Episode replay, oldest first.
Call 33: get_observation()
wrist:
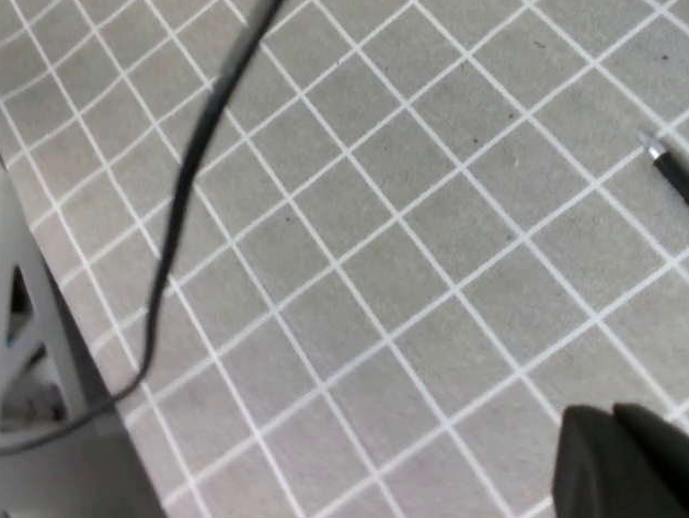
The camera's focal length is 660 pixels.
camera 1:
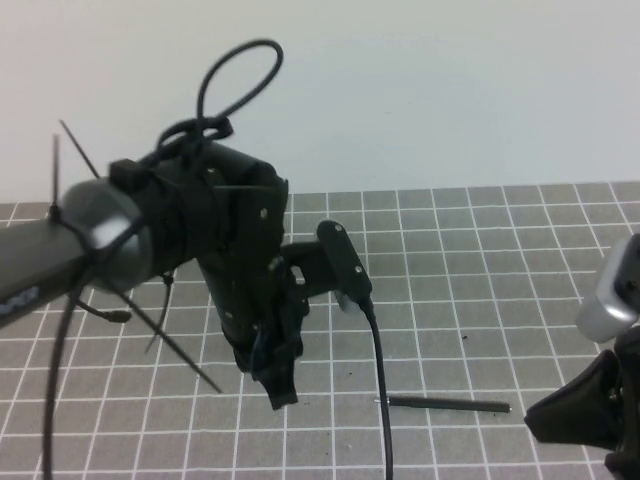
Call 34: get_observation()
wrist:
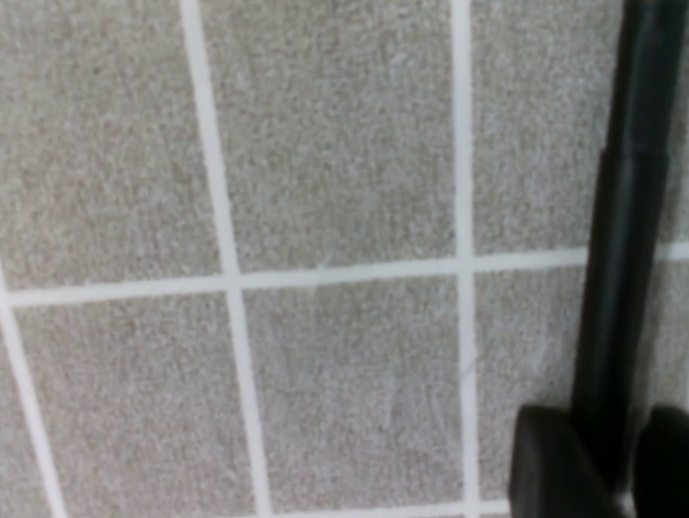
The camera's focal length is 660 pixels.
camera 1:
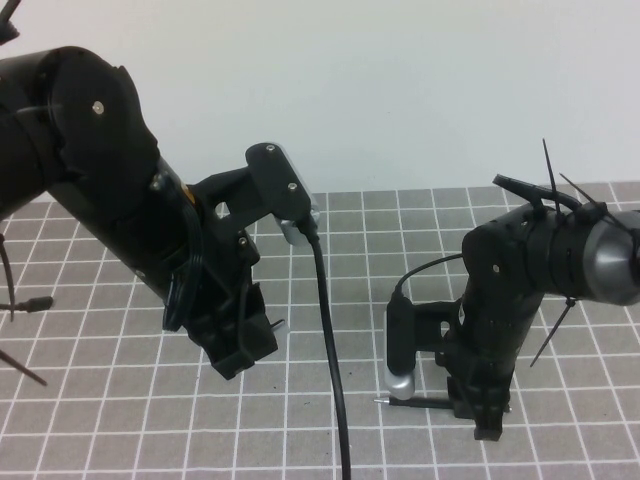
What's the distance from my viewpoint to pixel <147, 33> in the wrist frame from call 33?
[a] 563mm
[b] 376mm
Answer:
b
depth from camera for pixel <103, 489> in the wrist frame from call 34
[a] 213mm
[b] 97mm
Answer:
b
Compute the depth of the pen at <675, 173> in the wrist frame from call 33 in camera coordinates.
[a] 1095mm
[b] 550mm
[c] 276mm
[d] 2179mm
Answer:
c
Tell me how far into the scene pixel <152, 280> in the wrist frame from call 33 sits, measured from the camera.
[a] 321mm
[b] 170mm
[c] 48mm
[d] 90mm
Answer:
a
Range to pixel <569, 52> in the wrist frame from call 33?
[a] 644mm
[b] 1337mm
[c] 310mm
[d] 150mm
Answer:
c
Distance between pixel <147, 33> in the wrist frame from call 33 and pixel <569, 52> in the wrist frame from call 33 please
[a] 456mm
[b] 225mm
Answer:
b
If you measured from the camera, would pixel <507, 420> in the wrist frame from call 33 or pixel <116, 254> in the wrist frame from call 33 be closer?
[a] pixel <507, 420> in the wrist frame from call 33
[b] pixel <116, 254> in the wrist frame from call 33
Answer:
a
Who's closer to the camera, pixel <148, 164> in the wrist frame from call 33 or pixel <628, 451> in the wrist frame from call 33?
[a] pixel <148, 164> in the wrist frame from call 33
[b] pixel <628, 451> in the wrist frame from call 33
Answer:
b
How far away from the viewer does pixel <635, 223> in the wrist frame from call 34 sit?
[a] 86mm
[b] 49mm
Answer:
a
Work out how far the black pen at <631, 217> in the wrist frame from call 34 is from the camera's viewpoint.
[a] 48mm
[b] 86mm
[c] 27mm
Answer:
b
